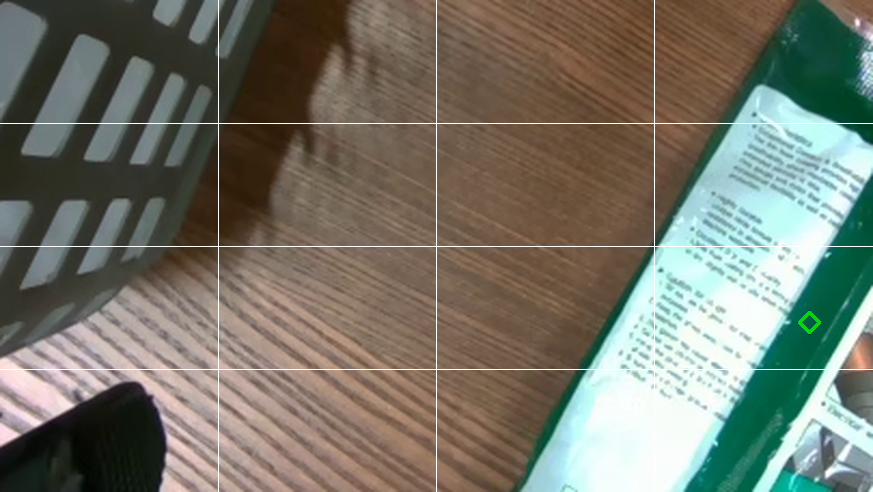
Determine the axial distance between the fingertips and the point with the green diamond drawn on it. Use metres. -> Around 0.125m to go.
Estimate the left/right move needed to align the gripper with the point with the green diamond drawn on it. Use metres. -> Estimate: 0.098m right.
